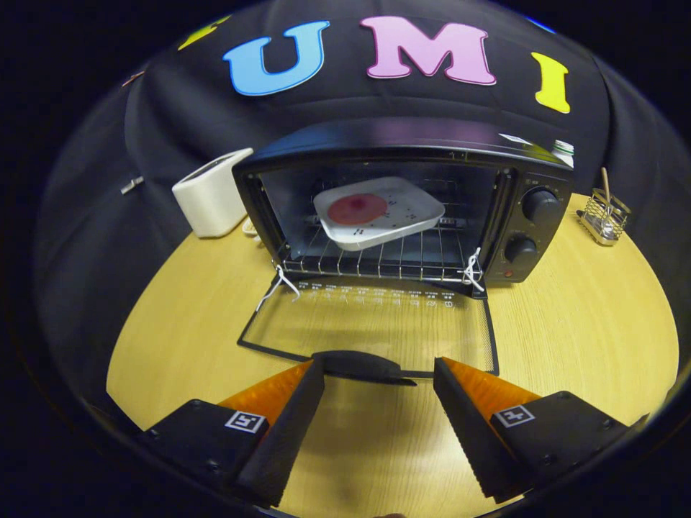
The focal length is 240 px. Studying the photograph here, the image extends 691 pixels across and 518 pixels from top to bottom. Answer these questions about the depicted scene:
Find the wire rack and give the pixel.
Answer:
[373,262]

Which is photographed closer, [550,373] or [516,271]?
[550,373]

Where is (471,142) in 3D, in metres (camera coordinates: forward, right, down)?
(0.153, 0.099, -0.113)

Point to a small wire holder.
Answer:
(604,214)

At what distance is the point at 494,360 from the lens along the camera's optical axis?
177 millimetres

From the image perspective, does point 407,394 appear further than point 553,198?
Yes

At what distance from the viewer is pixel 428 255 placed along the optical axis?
0.892 ft

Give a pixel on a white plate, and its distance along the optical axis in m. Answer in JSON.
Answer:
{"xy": [380, 212], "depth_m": 0.282}

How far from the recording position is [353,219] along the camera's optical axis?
278 millimetres

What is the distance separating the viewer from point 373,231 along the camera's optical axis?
25.5cm

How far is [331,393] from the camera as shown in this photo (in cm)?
19.0

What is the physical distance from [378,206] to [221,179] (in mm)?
335

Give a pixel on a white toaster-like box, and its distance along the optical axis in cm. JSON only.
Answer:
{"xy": [211, 193], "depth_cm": 39.3}

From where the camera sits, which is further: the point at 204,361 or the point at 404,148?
the point at 204,361

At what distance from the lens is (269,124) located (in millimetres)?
569

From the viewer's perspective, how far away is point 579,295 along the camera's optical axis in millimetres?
203

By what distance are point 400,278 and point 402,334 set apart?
68 millimetres

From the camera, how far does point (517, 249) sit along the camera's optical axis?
0.597 feet

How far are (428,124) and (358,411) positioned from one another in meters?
0.368

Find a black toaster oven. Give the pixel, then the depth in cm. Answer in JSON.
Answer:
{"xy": [409, 151], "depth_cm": 15.2}

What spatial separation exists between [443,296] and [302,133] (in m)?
0.296

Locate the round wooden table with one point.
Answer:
(581, 331)

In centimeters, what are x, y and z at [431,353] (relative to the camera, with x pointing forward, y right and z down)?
(20.4, 8.2, 10.7)
